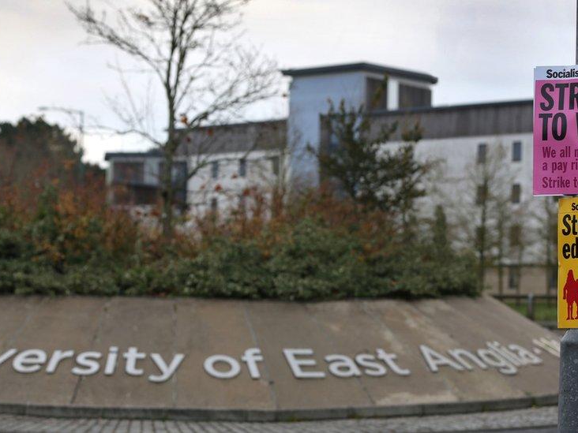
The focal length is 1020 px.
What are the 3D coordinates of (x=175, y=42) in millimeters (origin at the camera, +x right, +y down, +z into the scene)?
(-2302, -3529, 20653)

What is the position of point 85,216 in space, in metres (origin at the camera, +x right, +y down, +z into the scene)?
(-3.32, 0.00, 16.59)

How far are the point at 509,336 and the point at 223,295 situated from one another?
4.76m

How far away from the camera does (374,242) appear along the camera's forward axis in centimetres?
1800

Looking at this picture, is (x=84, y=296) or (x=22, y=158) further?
(x=22, y=158)

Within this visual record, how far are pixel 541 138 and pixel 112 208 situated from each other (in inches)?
559

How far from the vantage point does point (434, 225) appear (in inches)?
1322

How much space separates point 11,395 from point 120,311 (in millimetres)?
2526

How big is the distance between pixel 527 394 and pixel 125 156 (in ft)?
100

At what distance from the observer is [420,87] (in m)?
73.9

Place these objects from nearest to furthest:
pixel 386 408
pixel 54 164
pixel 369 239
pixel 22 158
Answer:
pixel 386 408
pixel 369 239
pixel 54 164
pixel 22 158

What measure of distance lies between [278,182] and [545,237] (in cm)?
2157

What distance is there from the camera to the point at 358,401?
12.9 meters

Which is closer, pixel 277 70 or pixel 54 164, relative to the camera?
pixel 277 70

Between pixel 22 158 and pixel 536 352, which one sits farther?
pixel 22 158

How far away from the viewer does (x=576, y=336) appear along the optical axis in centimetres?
629

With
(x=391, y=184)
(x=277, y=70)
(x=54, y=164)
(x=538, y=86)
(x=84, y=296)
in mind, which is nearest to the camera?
(x=538, y=86)

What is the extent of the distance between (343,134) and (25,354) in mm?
14948

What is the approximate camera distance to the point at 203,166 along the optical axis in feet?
68.7

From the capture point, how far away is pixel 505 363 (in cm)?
1497

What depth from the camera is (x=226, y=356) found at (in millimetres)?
13504

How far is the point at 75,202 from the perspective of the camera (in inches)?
705

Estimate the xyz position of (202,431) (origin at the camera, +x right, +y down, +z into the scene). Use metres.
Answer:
(-0.97, 2.41, 11.42)
